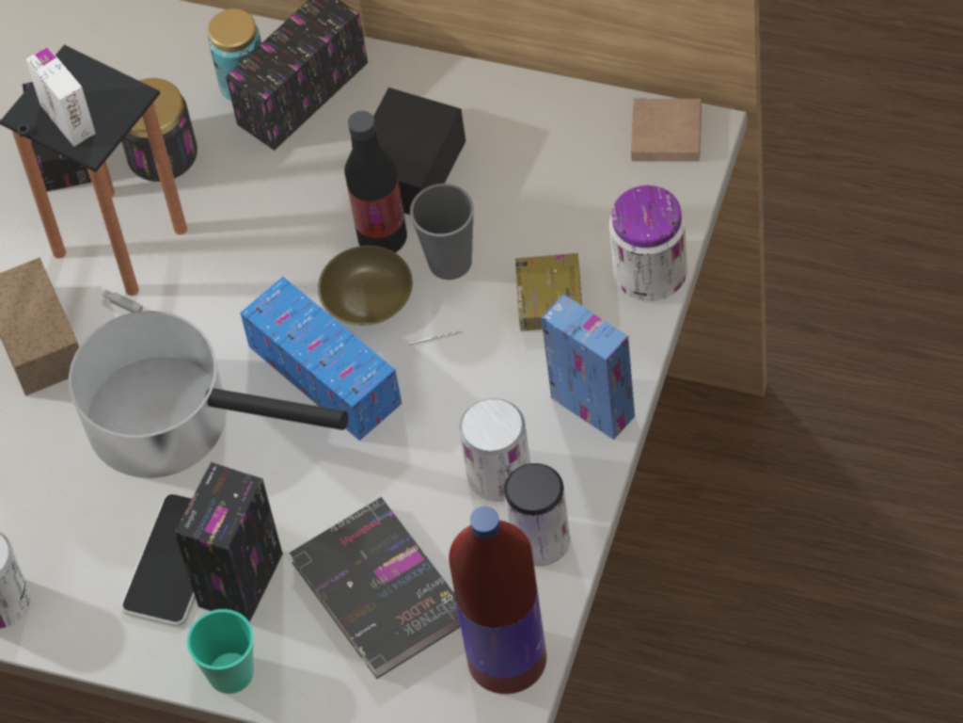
> Let me know the depth of the phone @ <162, 570>. (in cm)
388 cm.
> How far do you reckon the phone @ <162, 570> is from the cup @ <223, 650>? (in cm)
13 cm.
> From where this photo was taken, how far away is the point at <349, 30>? (in cm)
417 cm.
> The point at <481, 402> — depth? (in cm)
384 cm.
> How far is the point at <118, 136> from where the picture was taken? (in cm)
388 cm.
> how far is the box @ <229, 540> from the point at <481, 402> in real life
(in cm)
34 cm.
> Determine the distance from the point at <349, 30> to the point at <558, 302>. (in cm)
53 cm.
